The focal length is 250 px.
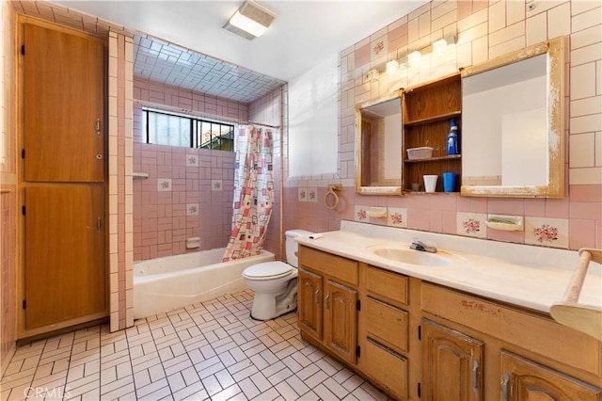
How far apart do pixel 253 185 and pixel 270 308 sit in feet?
4.62

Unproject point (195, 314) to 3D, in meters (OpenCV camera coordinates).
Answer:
(-0.99, 1.07, 2.36)

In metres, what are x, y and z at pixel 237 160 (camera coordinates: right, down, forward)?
(-0.76, -0.48, 3.02)

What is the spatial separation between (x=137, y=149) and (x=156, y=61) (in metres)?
0.98

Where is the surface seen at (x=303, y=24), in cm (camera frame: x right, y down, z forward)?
(2, -136, 196)

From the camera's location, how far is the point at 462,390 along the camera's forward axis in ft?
3.46

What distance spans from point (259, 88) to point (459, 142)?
2.47m

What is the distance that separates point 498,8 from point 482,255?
54.9 inches

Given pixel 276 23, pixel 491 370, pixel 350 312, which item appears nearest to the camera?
pixel 491 370

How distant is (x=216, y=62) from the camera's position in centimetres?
257

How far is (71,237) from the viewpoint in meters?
2.02

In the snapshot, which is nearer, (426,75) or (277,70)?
(426,75)

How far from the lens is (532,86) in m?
1.30

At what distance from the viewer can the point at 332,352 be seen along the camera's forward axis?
168 cm

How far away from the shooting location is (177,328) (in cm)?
212

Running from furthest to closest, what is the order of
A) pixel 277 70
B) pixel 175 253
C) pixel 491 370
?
pixel 175 253 > pixel 277 70 > pixel 491 370

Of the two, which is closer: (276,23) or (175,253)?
(276,23)

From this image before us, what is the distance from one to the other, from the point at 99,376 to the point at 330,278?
1.56 meters

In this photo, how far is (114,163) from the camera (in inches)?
80.6

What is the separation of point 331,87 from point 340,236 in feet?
4.71

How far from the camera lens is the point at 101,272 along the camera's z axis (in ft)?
7.02

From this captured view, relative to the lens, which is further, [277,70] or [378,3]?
[277,70]

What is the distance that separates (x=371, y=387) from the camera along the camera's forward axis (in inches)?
59.2
